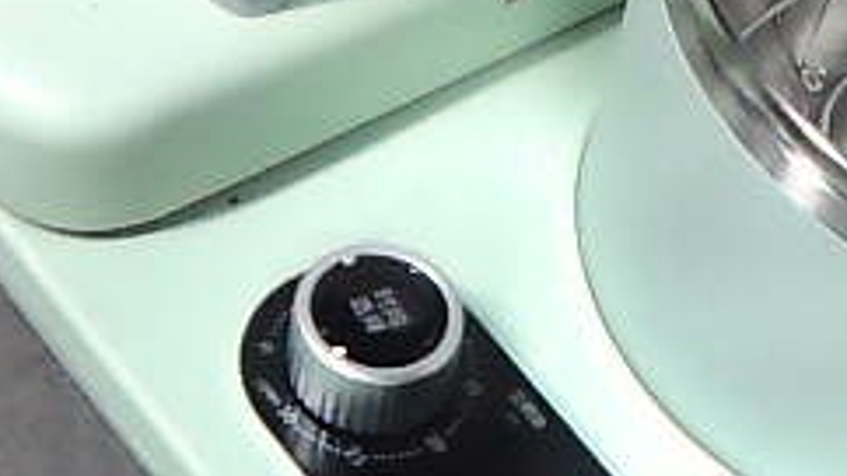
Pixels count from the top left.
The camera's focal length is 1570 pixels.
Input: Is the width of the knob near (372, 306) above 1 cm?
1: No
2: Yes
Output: 2
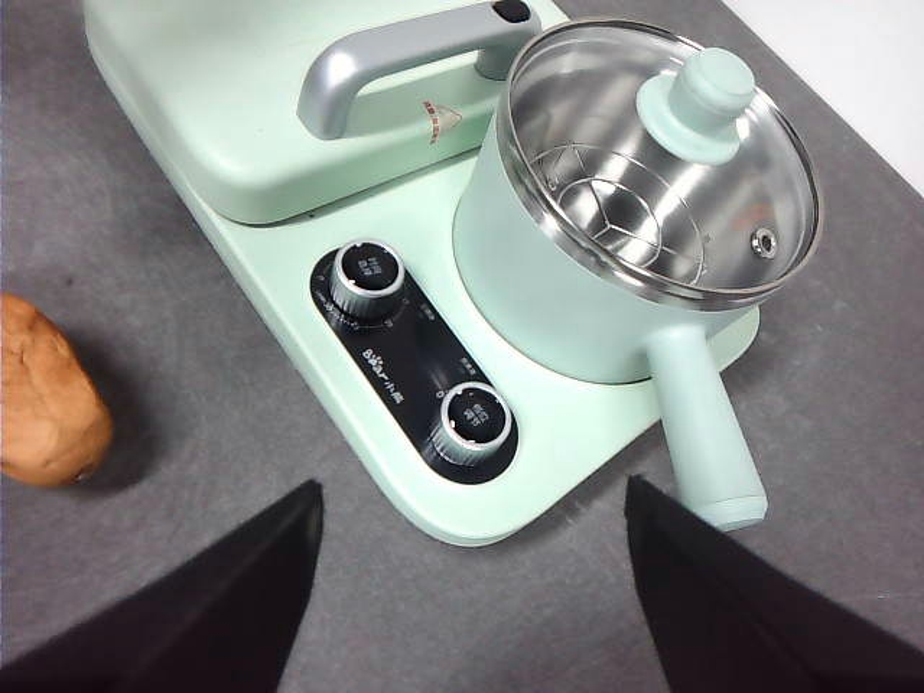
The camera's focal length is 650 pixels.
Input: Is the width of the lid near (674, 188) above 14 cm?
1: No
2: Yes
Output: 1
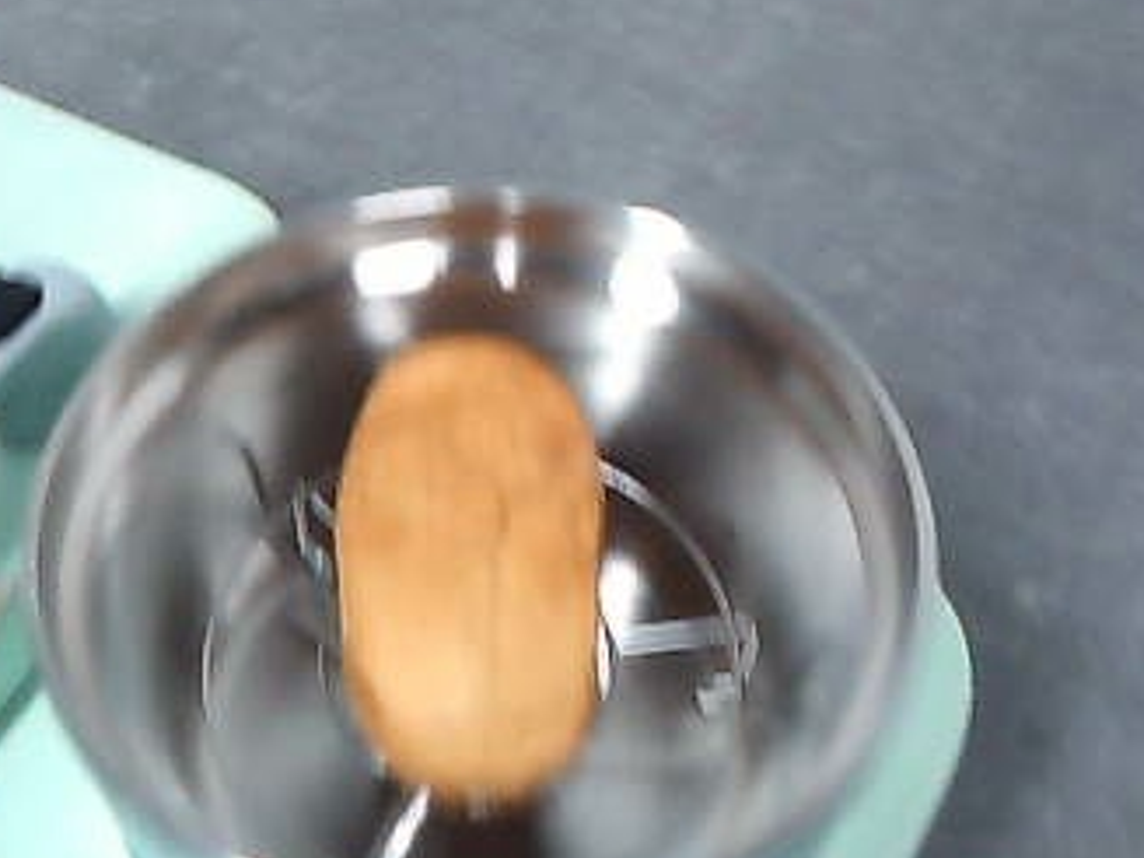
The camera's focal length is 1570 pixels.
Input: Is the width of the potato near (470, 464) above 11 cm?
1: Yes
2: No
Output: 2
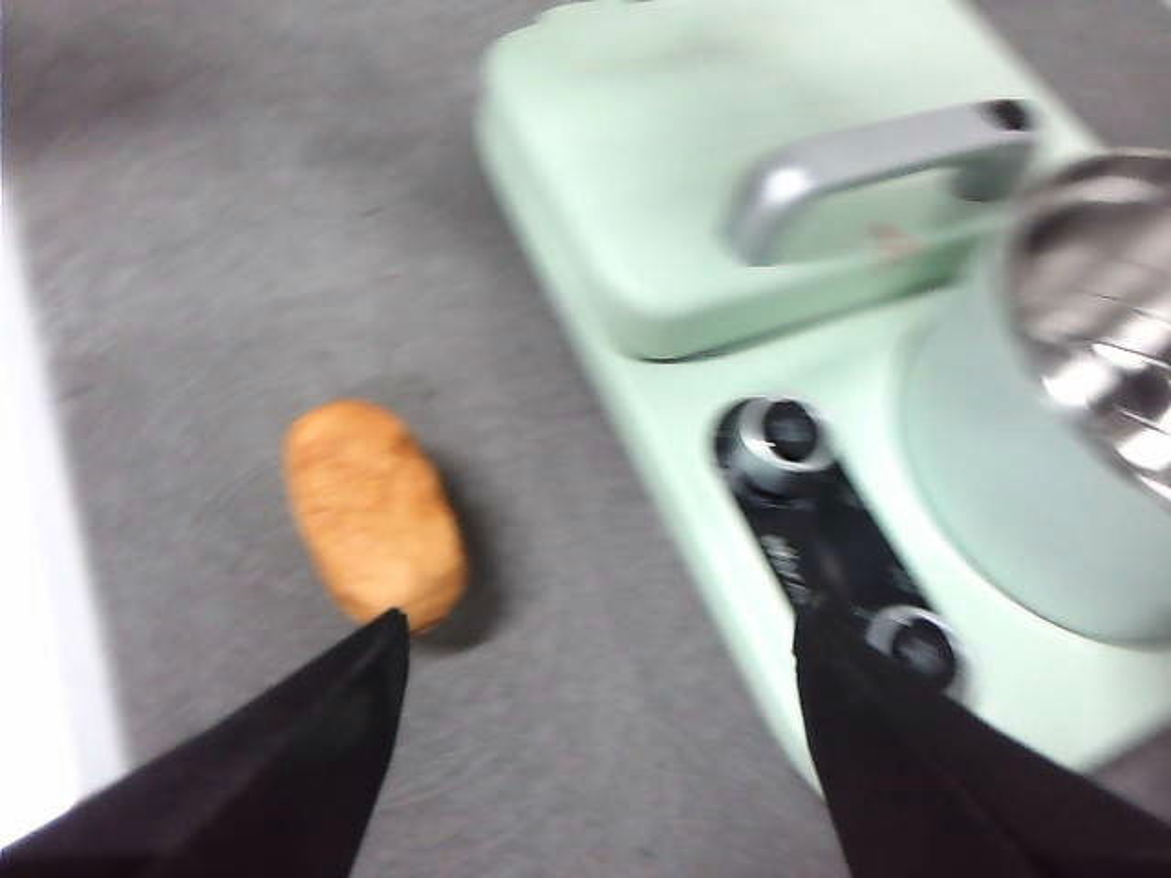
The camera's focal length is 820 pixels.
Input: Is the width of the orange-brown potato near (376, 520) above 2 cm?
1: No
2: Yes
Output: 2
